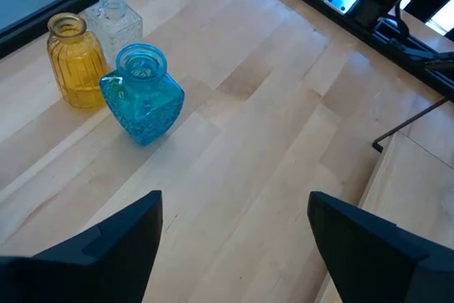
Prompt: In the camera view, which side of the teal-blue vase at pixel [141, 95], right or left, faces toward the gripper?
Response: Right.

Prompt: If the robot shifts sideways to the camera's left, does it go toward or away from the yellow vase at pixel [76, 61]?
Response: Toward.

